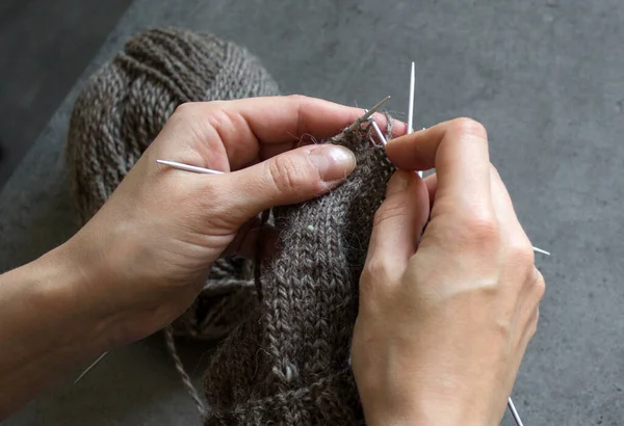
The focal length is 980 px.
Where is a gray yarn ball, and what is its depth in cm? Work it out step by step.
Pixel: (141, 117)
Edges: (144, 32), (200, 338)
Apparent size = √((200 − 144)² + (338 − 32)²) = 311 px
True size ≈ 15.0 cm
Depth = focal length × true size ÷ apparent size = 980 × 15.0 ÷ 311 = 47.3 cm
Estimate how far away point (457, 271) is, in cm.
31.8
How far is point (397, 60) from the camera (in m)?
0.55
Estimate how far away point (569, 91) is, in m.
0.54
